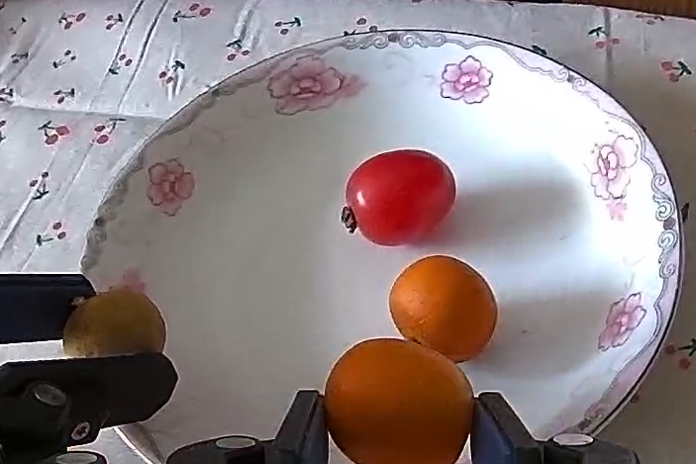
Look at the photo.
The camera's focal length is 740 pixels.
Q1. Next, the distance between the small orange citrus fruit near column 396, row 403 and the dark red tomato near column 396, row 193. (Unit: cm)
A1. 9.6cm

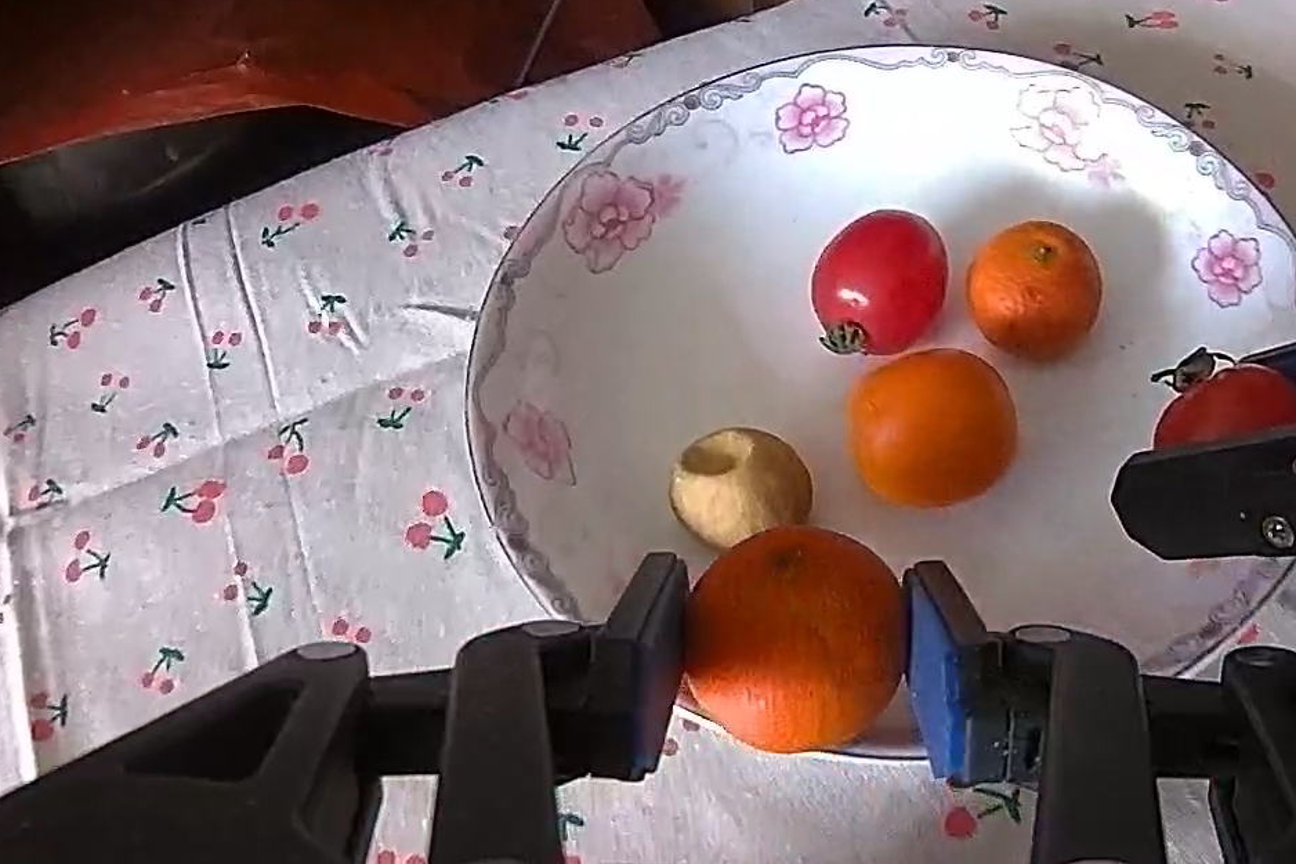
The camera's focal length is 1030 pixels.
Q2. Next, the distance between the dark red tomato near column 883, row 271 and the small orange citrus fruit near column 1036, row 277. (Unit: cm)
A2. 3.3cm

